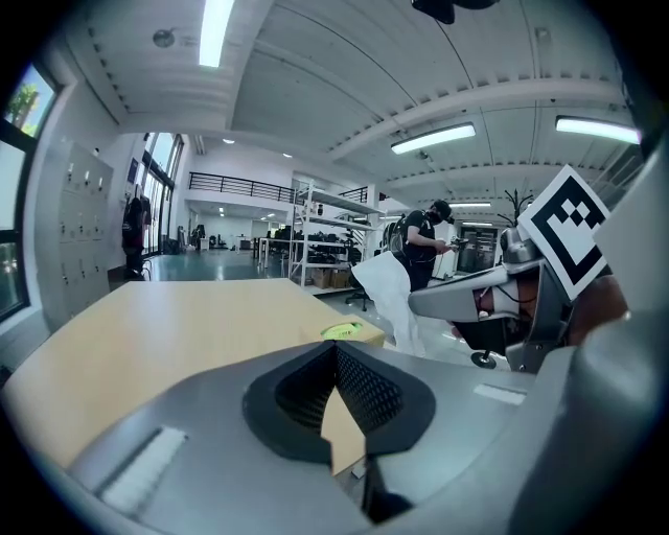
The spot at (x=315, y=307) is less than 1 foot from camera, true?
Nope.
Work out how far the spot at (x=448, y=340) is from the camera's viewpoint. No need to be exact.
5 feet.
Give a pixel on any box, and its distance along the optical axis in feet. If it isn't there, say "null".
(x=349, y=333), 1 foot
